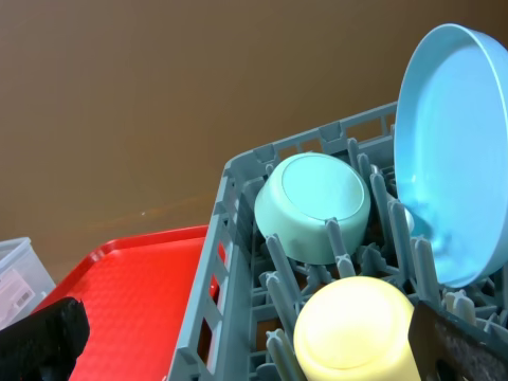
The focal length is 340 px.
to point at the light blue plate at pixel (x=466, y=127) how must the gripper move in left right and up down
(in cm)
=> right: 16.7, then up: 0.7
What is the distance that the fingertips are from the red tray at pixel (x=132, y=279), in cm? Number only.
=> 44.2
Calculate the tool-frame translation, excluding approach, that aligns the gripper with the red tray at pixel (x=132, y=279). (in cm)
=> left: 16.5, then down: 25.3
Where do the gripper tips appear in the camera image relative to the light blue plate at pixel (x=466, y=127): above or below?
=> below
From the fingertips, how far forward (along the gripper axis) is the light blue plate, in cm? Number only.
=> 18.5
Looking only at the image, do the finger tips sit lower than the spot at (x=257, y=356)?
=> no
